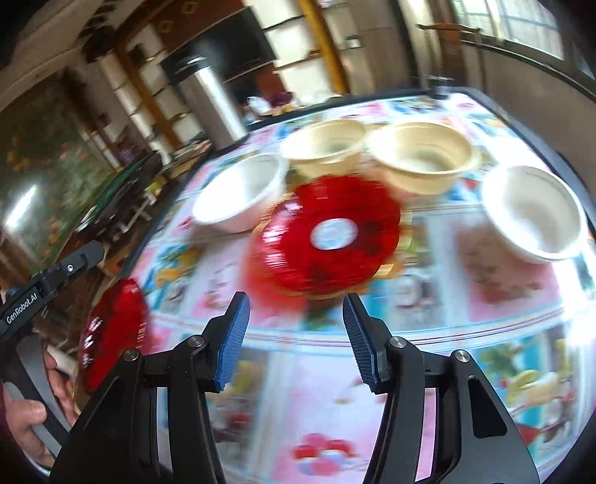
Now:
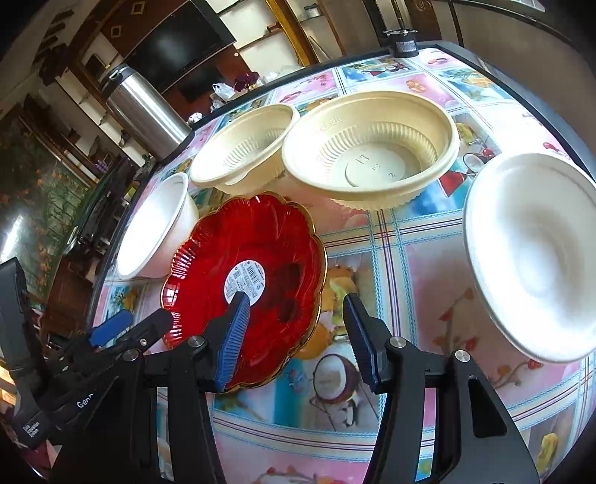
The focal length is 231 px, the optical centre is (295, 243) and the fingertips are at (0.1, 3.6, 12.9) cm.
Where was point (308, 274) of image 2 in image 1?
[392, 227]
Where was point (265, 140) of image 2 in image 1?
[335, 145]
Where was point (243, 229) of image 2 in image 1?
[333, 197]
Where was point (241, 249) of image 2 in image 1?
[330, 210]
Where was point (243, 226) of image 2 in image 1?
[333, 194]
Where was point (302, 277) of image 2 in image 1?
[385, 229]
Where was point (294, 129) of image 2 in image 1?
[371, 137]
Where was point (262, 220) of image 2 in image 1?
[350, 191]
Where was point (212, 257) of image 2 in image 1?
[304, 215]
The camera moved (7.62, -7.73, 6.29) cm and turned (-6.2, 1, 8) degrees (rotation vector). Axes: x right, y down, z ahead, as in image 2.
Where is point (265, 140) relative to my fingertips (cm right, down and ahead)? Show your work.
Match in image 1: (335, 145)
Lens distortion: too large to triangulate
Depth ≈ 29.1 cm
Right of the camera ≈ -4.1 cm
Down from the camera ≈ -14.1 cm
From the fingertips = (right, down, depth) − fingertips = (-4.1, -14.1, 29.1) − (0.1, 3.6, 12.9) = (-4.2, -17.7, 16.2) cm
Would closing now pinch that exact spot? no
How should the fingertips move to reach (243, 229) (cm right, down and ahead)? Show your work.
Match in image 1: (333, 197)
Lens distortion: small
Without the rotation = (333, 197) rotated by (6.2, -1, -8) degrees = (321, 166)
Parallax in x = 321 − 243 = 78 px
Pixels from centre = 321 − 295 = 26 px
Depth = (focal length × move right − pixels from centre × move ahead) / parallax = (231 × 7.62 − 26 × 6.29) / 78 = (1760.22 − 163.54) / 78 = 1596.68 / 78 = 20.5 cm
Right of the camera = (x − centre x) × depth / focal length = (243 − 295) × 20.5 / 231 = -4.6 cm
Down from the camera = (y − centre y) × depth / focal length = (229 − 243) × 20.5 / 231 = -1.2 cm
From the fingertips = (right, down, depth) − fingertips = (-4.6, -1.2, 20.5) − (0.1, 3.6, 12.9) = (-4.7, -4.8, 7.6) cm
Would closing now pinch that exact spot? no
